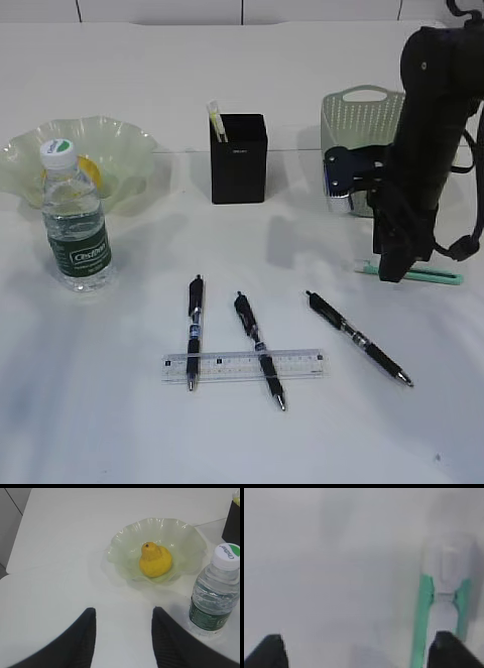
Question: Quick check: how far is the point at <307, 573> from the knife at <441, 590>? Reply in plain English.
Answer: Best guess: 45 millimetres.

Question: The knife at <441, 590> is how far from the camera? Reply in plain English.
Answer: 137 millimetres or so.

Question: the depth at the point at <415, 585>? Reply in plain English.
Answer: Estimated at 149 millimetres.

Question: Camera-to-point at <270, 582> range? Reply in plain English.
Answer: Estimated at 151 millimetres.

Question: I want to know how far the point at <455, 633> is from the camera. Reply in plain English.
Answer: 140 millimetres.

